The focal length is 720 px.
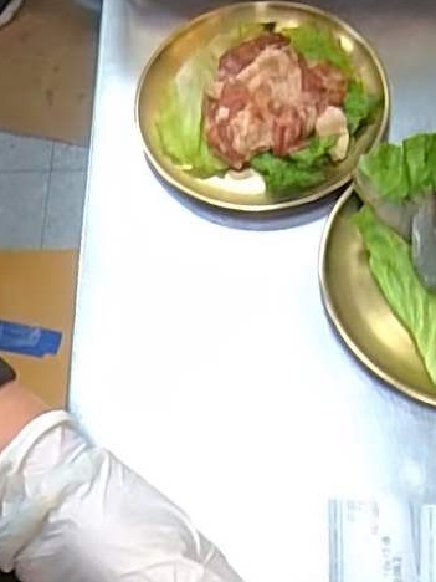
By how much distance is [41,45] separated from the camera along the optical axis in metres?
1.503

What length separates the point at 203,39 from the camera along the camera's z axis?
500mm

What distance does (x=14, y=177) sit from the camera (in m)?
1.405

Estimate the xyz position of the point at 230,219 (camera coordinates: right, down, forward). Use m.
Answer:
(0.007, -0.046, 0.464)

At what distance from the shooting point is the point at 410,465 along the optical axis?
40.4 cm

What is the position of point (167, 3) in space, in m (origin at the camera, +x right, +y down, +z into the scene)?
(-0.039, -0.216, 0.539)

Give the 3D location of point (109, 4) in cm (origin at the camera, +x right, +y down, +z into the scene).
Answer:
(-8.3, -21.9, 54.7)

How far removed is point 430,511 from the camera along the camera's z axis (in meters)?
0.381

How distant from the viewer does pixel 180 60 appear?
498mm

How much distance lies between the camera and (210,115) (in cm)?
47.6

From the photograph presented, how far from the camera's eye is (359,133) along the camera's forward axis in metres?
0.468

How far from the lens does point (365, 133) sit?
468 mm
